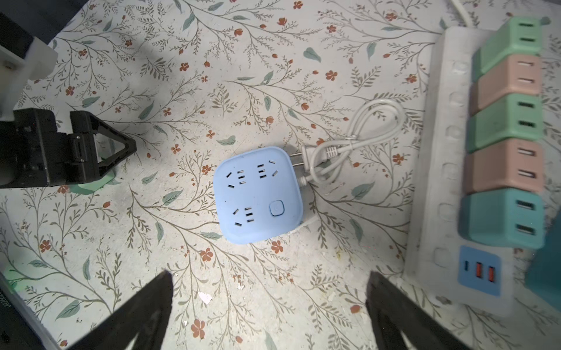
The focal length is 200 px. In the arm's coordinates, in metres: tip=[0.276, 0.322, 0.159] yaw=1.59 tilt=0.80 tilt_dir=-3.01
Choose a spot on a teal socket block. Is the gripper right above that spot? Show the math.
Teal socket block: at (501, 215)
Going straight down, the gripper lands at: (282, 257)
Gap right in the picture ≈ 0.178 m
Gap up in the picture ≈ 0.033 m
Picture right, in the arm's axes = (cos(yaw), sin(yaw)) = (cos(1.59), sin(1.59)) = (-0.019, 1.000)
Picture up, in the arm's axes = (-sin(yaw), cos(yaw)) = (-1.000, -0.019)
Move = gap right × picture right + gap up × picture up = 0.178 × (-0.019, 1.000) + 0.033 × (-1.000, -0.019) = (-0.036, 0.177) m
New position = tip + move = (0.276, 0.322) + (-0.036, 0.177) = (0.240, 0.499) m
Length of the move = √((-0.036)² + 0.177²) = 0.181 m
Lined up (within 0.02 m)? 0.181 ≥ 0.02, so no
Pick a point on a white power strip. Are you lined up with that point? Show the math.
White power strip: at (445, 260)
Going straight down, the gripper lands at: (282, 257)
Gap right in the picture ≈ 0.156 m
Gap up in the picture ≈ -0.001 m
Picture right, in the arm's axes = (cos(yaw), sin(yaw)) = (cos(1.59), sin(1.59)) = (-0.019, 1.000)
Picture up, in the arm's axes = (-sin(yaw), cos(yaw)) = (-1.000, -0.019)
Move = gap right × picture right + gap up × picture up = 0.156 × (-0.019, 1.000) + (-0.001) × (-1.000, -0.019) = (-0.002, 0.156) m
New position = tip + move = (0.276, 0.322) + (-0.002, 0.156) = (0.274, 0.478) m
Length of the move = √((-0.002)² + 0.156²) = 0.156 m
Lined up (within 0.02 m)? 0.156 ≥ 0.02, so no
